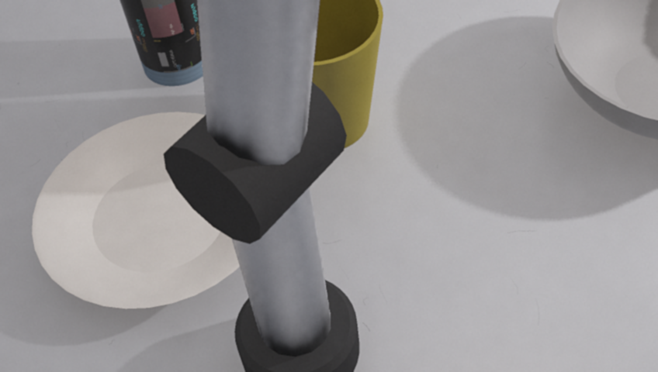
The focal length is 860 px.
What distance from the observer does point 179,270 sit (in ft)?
1.840

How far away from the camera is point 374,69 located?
58.2 cm

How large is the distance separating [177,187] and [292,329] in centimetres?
12.0

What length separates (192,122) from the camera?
2.063ft

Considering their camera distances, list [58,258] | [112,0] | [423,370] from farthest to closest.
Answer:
[112,0]
[58,258]
[423,370]

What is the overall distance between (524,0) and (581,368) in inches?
13.11

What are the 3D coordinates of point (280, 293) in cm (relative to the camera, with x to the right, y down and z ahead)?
(-2.4, 5.4, 43.0)

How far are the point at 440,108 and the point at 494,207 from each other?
9.8cm

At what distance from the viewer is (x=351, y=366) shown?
50.1 centimetres

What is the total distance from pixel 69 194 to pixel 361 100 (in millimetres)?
215

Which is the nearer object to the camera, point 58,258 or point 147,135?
point 58,258

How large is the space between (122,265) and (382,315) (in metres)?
0.177

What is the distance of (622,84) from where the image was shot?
636mm

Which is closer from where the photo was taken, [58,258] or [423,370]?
[423,370]

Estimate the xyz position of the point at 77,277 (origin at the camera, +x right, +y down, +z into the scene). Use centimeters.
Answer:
(-16.2, 5.9, 55.3)

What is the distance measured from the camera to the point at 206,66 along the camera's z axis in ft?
1.019

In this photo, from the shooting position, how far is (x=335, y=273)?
0.558m

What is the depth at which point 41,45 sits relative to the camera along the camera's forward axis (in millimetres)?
723

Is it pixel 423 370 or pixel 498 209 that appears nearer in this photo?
pixel 423 370

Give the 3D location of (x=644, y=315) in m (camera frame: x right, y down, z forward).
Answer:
(0.192, 0.079, 0.522)

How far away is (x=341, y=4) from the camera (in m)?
0.602

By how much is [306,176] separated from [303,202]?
2.8cm

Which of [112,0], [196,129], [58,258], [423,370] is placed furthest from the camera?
[112,0]
